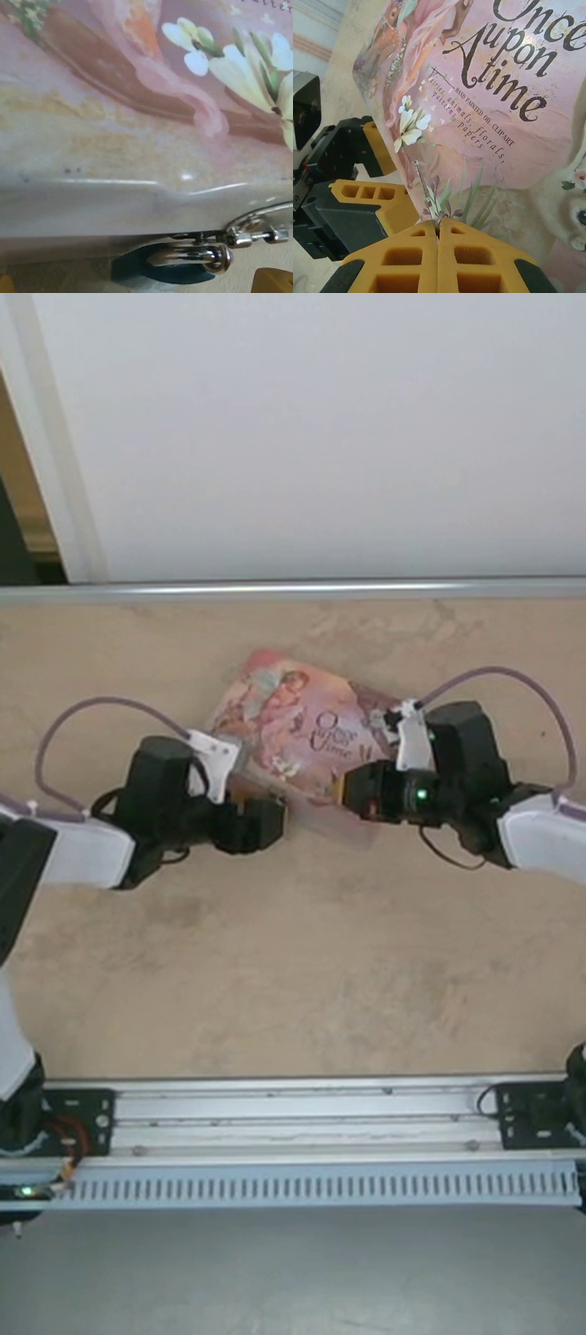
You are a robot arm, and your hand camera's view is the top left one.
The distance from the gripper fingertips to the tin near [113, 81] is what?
The gap from the gripper tips to the tin near [113, 81] is around 6.1 cm.
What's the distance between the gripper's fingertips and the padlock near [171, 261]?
Distance from the fingertips to the padlock near [171, 261]: 1.4 cm.
